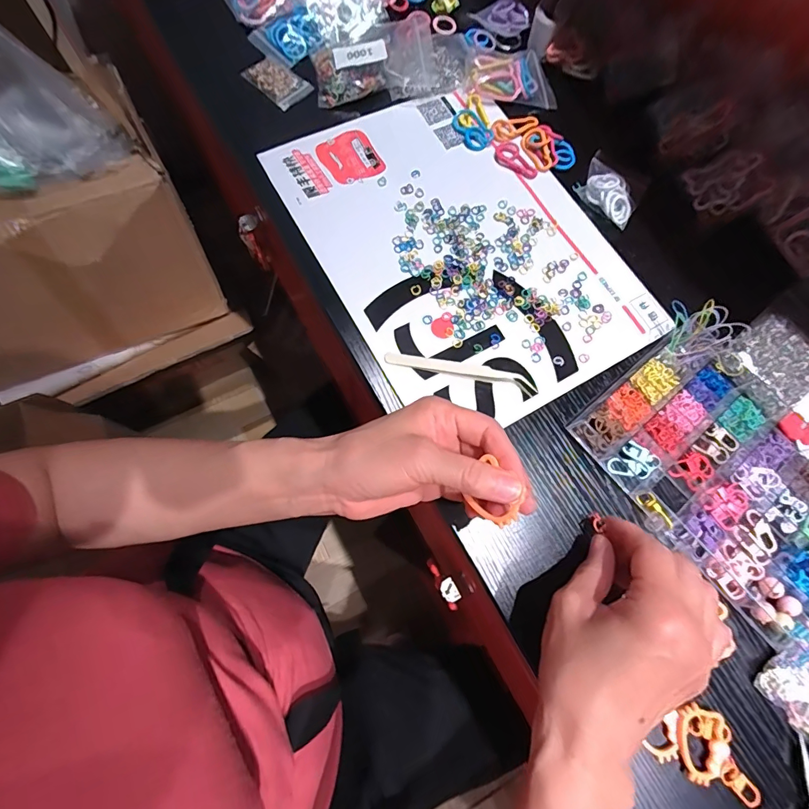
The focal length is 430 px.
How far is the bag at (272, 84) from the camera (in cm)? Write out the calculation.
Opposite edges: (256, 63), (300, 101)
Physical size parallel to the image plane ≈ 5.9 cm
Size in pixels = √((300 - 256)² + (101 - 63)²) = 58 px
Distance = focal length × physical size / size in pixels = 430 × 5.9 / 58 = 43.7 cm
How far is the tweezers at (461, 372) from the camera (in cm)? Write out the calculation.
Opposite edges: (384, 355), (536, 390)
Physical size parallel to the image plane ≈ 12.6 cm
Size in pixels = √((536 - 384)² + (390 - 355)²) = 156 px
Distance = focal length × physical size / size in pixels = 430 × 12.6 / 156 = 34.7 cm
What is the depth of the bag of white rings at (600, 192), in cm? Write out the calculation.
Opposite edges: (574, 187), (626, 227)
Physical size parallel to the image plane ≈ 6.2 cm
Size in pixels = √((626 - 574)² + (227 - 187)²) = 66 px
Distance = focal length × physical size / size in pixels = 430 × 6.2 / 66 = 40.4 cm
